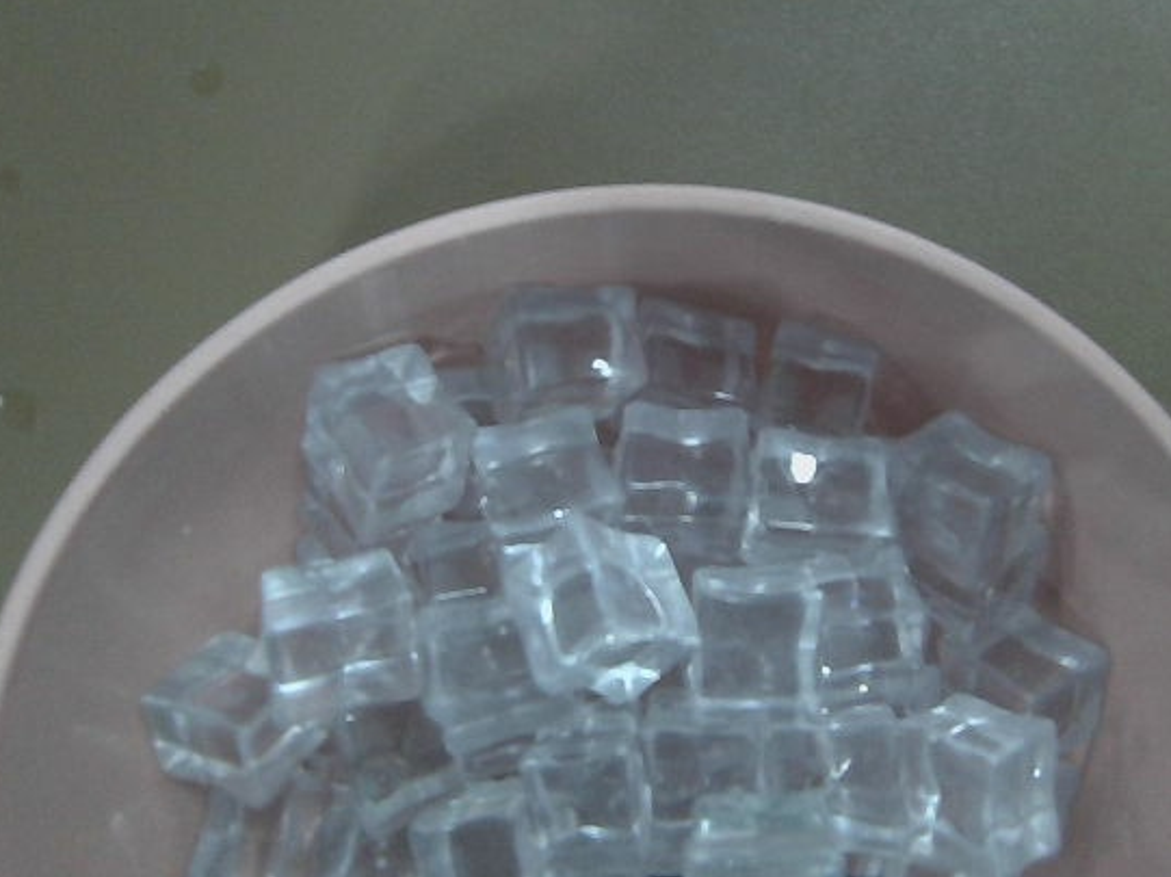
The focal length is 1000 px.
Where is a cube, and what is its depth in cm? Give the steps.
Position in the image: (213, 728)
Opposite edges: (179, 667), (278, 791)
Size in pixels = sqrt((278 - 179)^2 + (791 - 667)^2) = 159 px
Real size ≈ 2.9 cm
Depth = focal length * real size / size in pixels = 1000 * 2.9 / 159 = 18.2 cm
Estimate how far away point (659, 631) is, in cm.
16.5
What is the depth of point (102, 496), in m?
0.14
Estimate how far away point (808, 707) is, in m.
0.18
